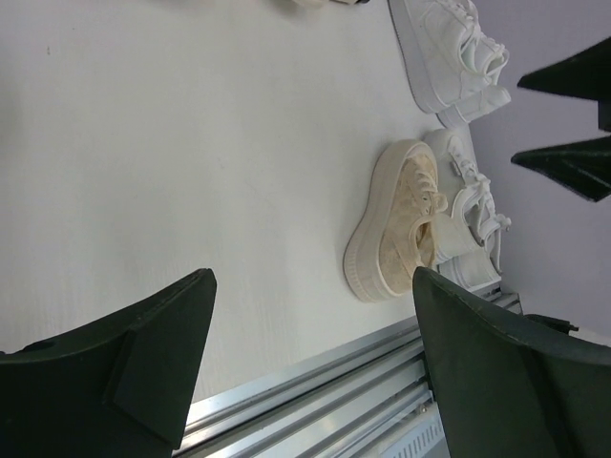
proximity winner the spot at x=216, y=307 vs the spot at x=284, y=123:
The spot at x=216, y=307
depth separation the spot at x=36, y=301 to the spot at x=316, y=257:
18 cm
measured depth of the spot at x=137, y=94:
30 cm
farther object (the spot at x=197, y=235 | the spot at x=327, y=97):
The spot at x=327, y=97
Distance (the spot at x=137, y=94, the spot at x=36, y=301):
17 cm
Euclidean distance the spot at x=316, y=257 to the spot at x=216, y=307:
13 cm
